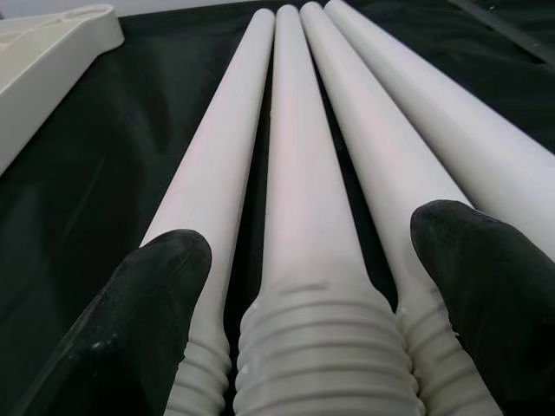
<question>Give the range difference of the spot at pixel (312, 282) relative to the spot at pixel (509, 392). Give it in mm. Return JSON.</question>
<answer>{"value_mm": 39}</answer>
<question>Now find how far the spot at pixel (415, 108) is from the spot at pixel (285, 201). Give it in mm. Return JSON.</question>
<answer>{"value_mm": 108}</answer>
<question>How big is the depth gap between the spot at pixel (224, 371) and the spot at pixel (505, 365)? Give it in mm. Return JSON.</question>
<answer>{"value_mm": 31}</answer>
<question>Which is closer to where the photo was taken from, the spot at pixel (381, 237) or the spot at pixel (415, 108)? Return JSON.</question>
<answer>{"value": "spot at pixel (381, 237)"}</answer>
